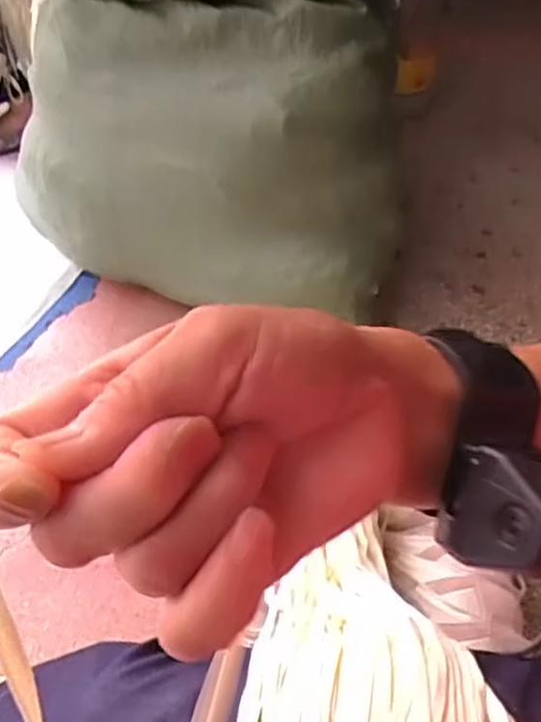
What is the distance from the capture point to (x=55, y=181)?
1.145 meters

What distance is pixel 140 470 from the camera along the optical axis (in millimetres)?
149

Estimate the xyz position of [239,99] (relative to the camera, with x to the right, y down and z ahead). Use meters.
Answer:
(-0.047, -0.399, 1.023)

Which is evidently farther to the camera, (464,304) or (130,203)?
(464,304)

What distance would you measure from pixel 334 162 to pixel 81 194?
1.397 feet

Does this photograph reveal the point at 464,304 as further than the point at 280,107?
Yes

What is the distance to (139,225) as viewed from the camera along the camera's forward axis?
44.37 inches

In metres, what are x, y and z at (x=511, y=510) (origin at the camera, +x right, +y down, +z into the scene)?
(0.065, 0.040, 0.183)

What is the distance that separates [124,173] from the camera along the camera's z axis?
111.7cm

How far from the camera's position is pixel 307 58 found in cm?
98.5

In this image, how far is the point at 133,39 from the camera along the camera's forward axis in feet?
3.347

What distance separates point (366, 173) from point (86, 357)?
1.910 ft

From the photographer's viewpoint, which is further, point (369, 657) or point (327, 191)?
point (327, 191)

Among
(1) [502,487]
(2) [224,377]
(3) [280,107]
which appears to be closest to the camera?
(2) [224,377]

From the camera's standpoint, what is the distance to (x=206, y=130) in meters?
1.067

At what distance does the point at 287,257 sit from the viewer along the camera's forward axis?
3.763 feet

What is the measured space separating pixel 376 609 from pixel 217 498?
0.306 meters

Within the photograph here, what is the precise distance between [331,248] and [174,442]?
1052 mm

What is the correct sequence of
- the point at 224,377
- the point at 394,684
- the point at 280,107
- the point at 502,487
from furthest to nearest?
the point at 280,107 → the point at 394,684 → the point at 502,487 → the point at 224,377

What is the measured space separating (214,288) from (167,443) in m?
1.016

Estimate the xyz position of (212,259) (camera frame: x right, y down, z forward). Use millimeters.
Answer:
(-96, -170, 1130)

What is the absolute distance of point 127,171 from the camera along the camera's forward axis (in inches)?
43.96

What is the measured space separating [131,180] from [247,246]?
219mm
